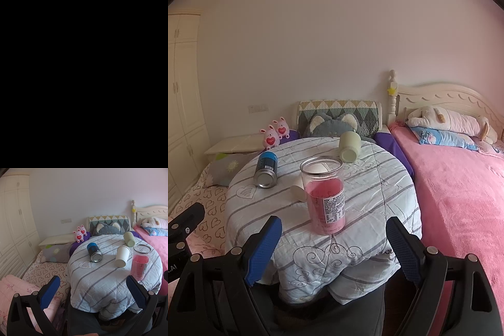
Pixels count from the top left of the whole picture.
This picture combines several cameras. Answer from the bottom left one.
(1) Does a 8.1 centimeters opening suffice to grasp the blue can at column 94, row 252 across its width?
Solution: yes
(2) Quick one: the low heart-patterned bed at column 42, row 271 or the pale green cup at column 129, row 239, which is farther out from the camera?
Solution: the low heart-patterned bed
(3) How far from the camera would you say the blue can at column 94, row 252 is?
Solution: 37.9 centimeters
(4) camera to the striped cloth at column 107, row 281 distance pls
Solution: 29.4 centimeters
